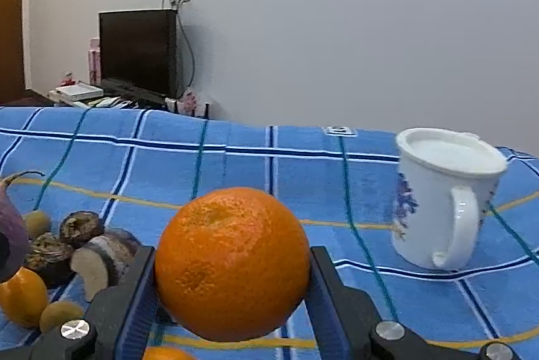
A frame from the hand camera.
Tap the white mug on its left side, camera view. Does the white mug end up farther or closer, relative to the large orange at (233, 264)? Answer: farther
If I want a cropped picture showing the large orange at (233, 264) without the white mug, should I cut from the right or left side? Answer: right
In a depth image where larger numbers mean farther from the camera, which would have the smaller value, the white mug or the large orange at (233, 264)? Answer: the large orange
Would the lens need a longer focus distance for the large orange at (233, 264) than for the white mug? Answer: no
